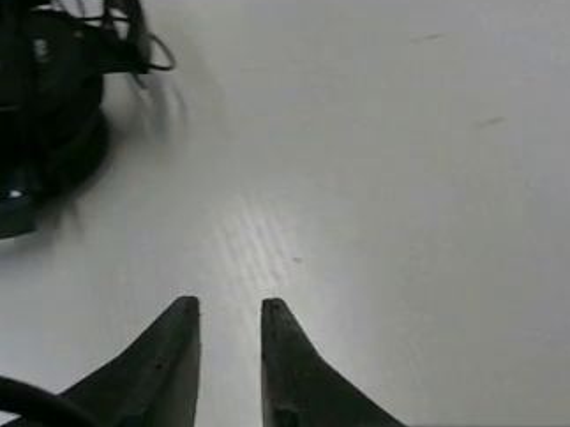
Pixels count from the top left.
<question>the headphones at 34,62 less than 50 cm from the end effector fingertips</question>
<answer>Yes.</answer>
